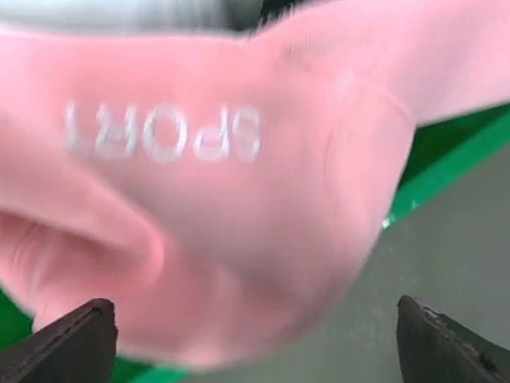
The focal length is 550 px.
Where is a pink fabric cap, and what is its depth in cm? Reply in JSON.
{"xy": [201, 180], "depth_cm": 12.6}
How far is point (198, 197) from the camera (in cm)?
12.9
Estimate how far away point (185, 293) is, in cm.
15.1
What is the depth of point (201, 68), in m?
0.115
